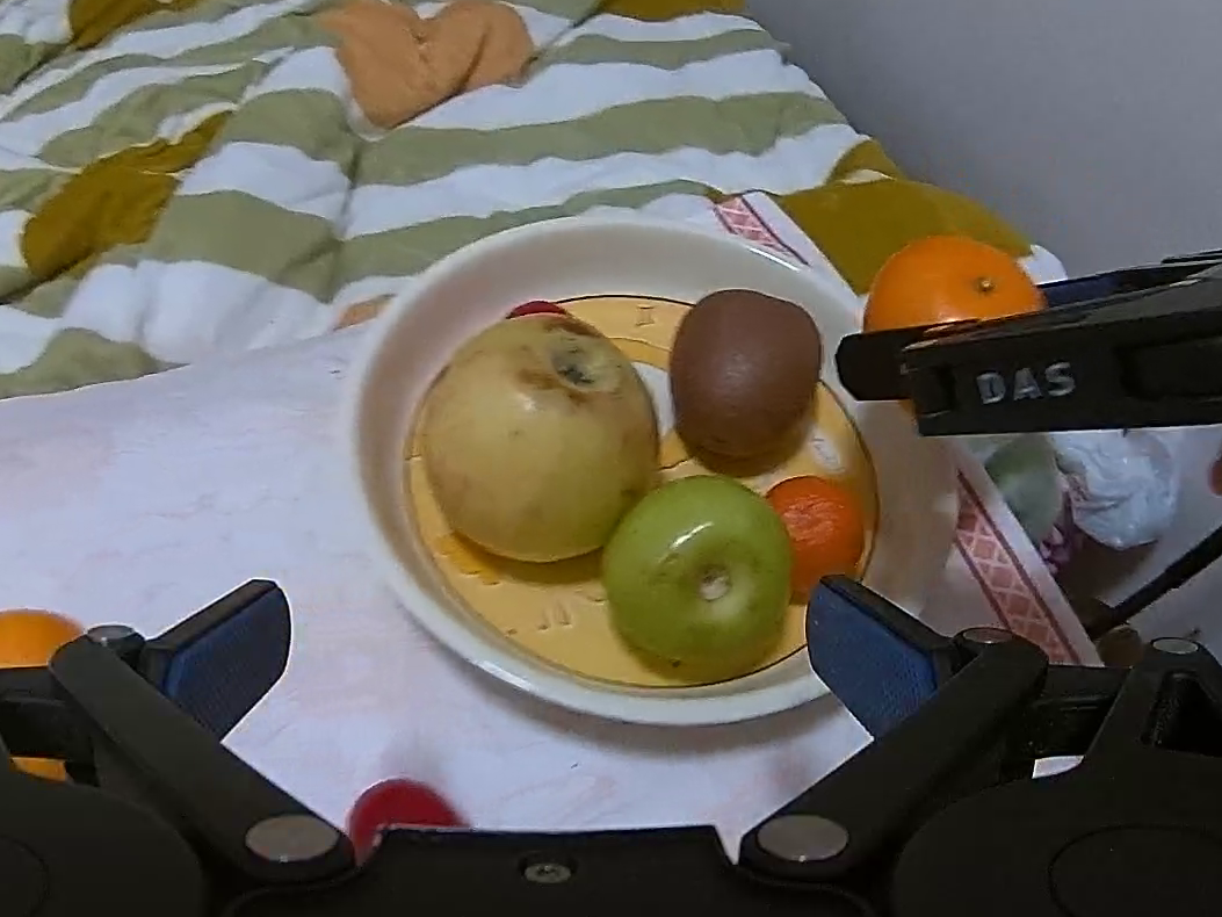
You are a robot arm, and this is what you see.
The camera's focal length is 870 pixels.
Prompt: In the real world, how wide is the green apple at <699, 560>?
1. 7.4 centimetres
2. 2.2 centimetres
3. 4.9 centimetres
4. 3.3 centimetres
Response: 3

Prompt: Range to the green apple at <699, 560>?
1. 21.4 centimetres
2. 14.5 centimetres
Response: 1

